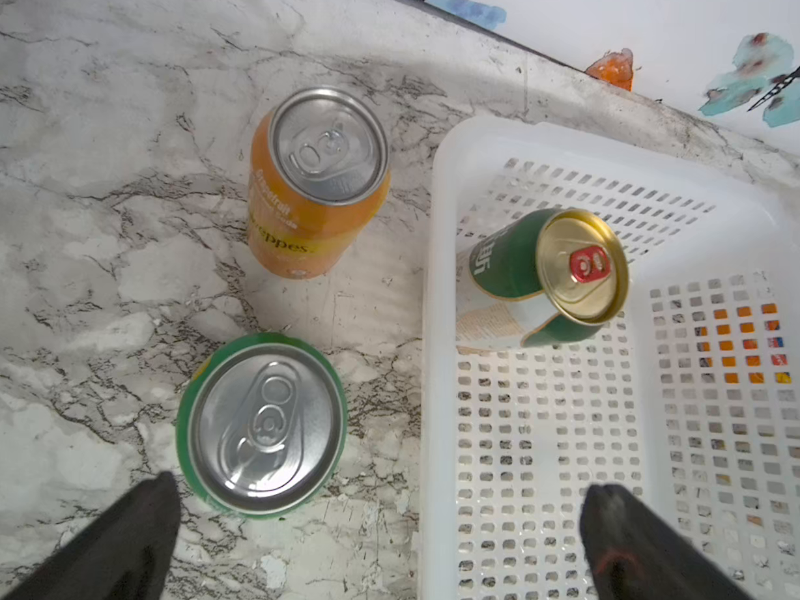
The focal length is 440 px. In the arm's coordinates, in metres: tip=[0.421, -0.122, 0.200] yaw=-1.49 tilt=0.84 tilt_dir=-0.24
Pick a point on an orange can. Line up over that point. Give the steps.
Orange can: at (318, 188)
Spot straight below the gripper: (314, 465)
Offset right in the picture ≈ -0.003 m
Offset up in the picture ≈ 0.101 m
Picture right, in the arm's axes = (cos(yaw), sin(yaw)) = (cos(-1.49), sin(-1.49)) = (0.081, -0.997)
Picture up, in the arm's axes = (-sin(yaw), cos(yaw)) = (0.997, 0.081)
Move = offset right × picture right + offset up × picture up = -0.003 × (0.081, -0.997) + 0.101 × (0.997, 0.081) = (0.100, 0.011) m
Goal = tip + move = (0.421, -0.122) + (0.100, 0.011) = (0.521, -0.111) m
Length of the move = √(0.100² + 0.011²) = 0.101 m
Lined up already (within 0.02 m)? 0.101 ≥ 0.02, so no
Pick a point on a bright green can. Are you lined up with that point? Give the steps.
Bright green can: at (262, 416)
Spot straight below the gripper: (314, 465)
Offset right in the picture ≈ -0.020 m
Offset up in the picture ≈ 0.016 m
Picture right, in the arm's axes = (cos(yaw), sin(yaw)) = (cos(-1.49), sin(-1.49)) = (0.081, -0.997)
Picture up, in the arm's axes = (-sin(yaw), cos(yaw)) = (0.997, 0.081)
Move = offset right × picture right + offset up × picture up = -0.020 × (0.081, -0.997) + 0.016 × (0.997, 0.081) = (0.014, 0.021) m
Goal = tip + move = (0.421, -0.122) + (0.014, 0.021) = (0.435, -0.101) m
Length of the move = √(0.014² + 0.021²) = 0.025 m
Lined up (within 0.02 m)? 0.025 ≥ 0.02, so no
